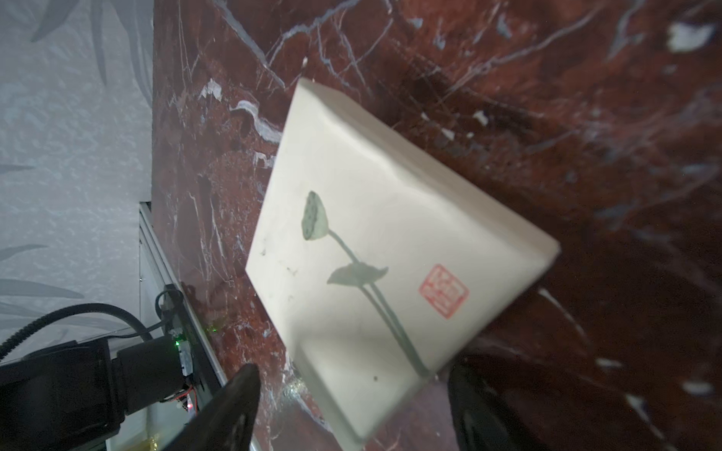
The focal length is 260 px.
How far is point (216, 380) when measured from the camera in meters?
0.26

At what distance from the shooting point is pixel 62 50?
337 millimetres

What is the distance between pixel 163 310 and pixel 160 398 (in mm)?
106

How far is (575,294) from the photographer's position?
0.07 meters

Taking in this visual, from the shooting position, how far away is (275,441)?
0.19 metres

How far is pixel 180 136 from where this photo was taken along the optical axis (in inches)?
11.38

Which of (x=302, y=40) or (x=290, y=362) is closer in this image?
(x=302, y=40)

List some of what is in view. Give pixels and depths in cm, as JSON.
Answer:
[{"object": "cream box", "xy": [375, 218], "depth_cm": 7.0}]

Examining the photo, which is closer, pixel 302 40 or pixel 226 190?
pixel 302 40

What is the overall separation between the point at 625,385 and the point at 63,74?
60.6cm

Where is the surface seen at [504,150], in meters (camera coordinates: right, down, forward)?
(0.045, -0.022, 0.083)

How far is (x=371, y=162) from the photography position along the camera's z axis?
7.0cm

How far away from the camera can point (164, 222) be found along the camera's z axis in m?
0.36

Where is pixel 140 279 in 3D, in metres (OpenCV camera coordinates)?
(-0.461, 0.105, 0.522)

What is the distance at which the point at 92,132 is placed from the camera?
1.278ft

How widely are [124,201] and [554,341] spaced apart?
0.62m

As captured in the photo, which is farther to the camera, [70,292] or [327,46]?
[70,292]

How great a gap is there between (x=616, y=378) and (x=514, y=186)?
0.177 feet
